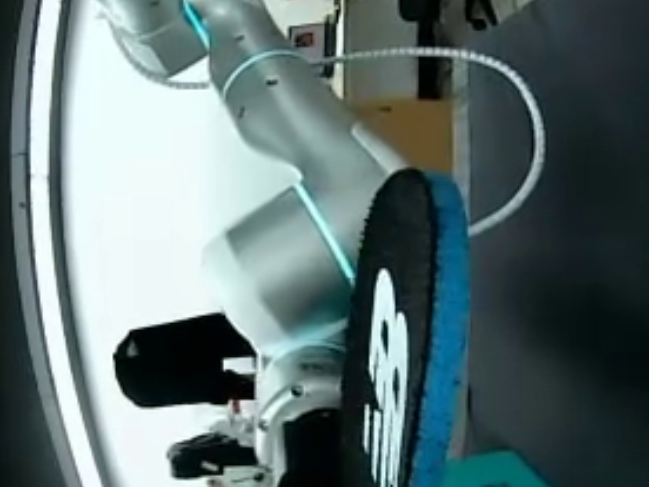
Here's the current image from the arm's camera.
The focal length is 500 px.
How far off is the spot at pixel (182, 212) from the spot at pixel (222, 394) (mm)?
Roughly 1441 millimetres in a straight line.
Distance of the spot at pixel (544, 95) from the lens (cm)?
That's 60.1 centimetres.
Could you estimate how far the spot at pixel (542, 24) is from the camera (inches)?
The depth is 23.3 inches.
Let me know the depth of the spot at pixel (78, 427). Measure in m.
It's roughly 2.888 metres from the lens.
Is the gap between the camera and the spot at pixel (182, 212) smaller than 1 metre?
No
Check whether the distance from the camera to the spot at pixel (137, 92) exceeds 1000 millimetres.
Yes
